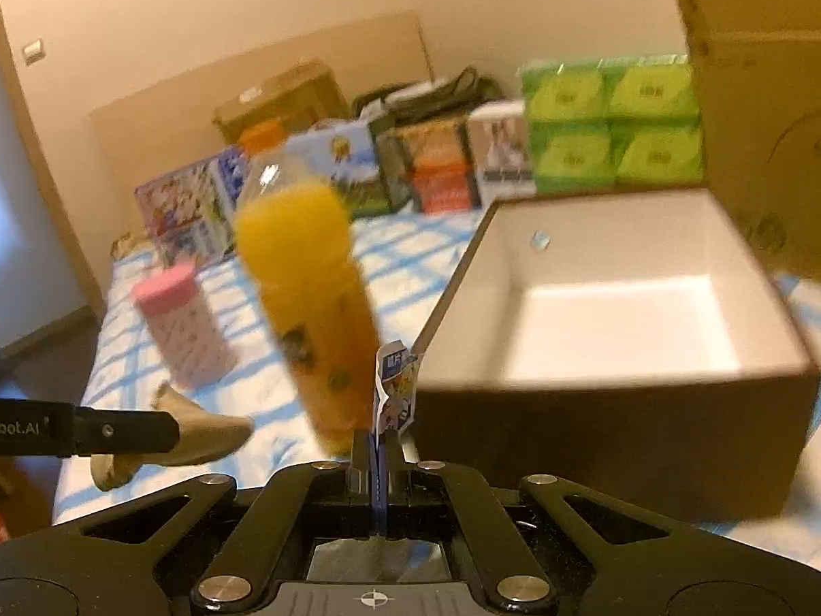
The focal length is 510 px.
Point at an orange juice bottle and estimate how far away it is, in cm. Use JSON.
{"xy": [293, 237], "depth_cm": 35.1}
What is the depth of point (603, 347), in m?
0.452
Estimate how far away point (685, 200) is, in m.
0.458
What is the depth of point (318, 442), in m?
0.444
